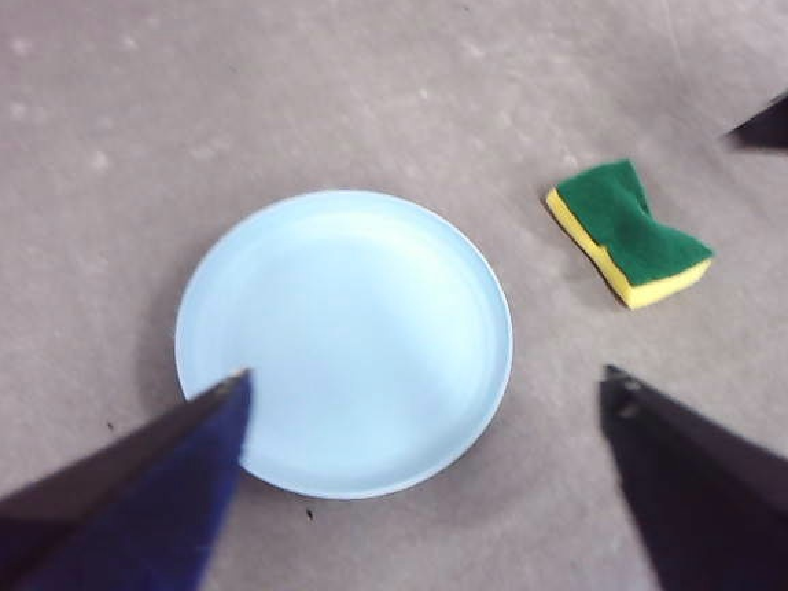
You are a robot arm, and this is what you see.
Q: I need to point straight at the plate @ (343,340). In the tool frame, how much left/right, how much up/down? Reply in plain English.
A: You'd move 5.2 cm to the left and 11.1 cm down.
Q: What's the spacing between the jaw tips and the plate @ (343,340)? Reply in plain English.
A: The plate is 26.5 cm away.
